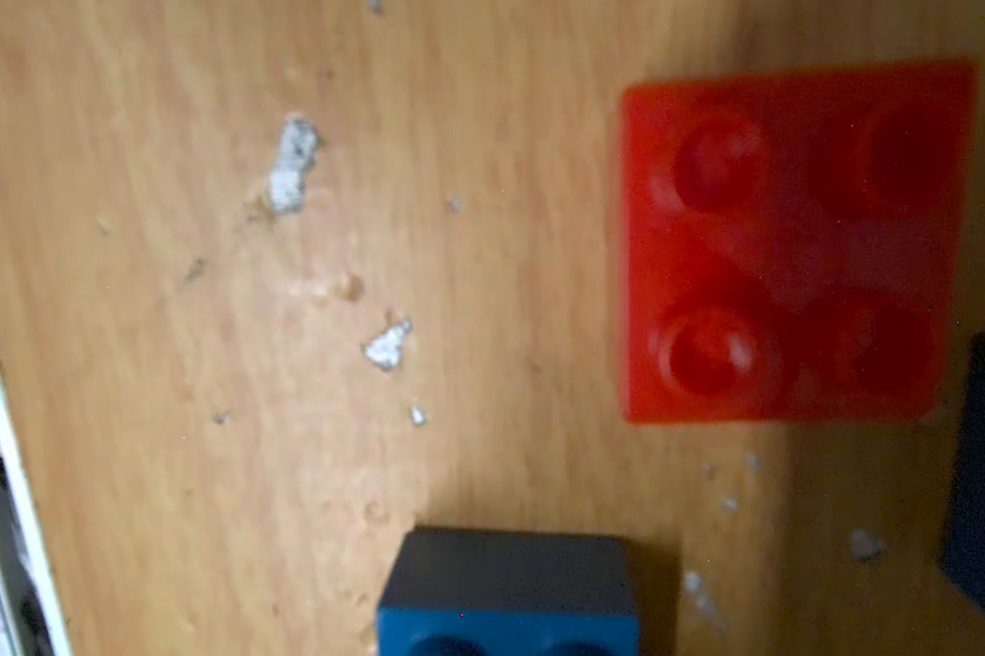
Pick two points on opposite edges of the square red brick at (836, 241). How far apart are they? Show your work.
Actual size ≈ 3.2 cm
Edge pixels: (623, 244), (958, 240)
Size in pixels = √((958 − 623)² + (244 − 240)²) = 335 px
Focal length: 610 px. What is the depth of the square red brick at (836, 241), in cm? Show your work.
Depth = focal length × actual size ÷ size in pixels = 610 × 3.2 ÷ 335 = 5.8 cm
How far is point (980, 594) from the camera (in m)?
0.077
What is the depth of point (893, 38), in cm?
7.0
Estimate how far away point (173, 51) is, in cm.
8.0
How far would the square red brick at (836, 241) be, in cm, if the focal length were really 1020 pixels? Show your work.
Depth = focal length × actual size ÷ size in pixels = 1020 × 3.2 ÷ 335 = 9.7 cm
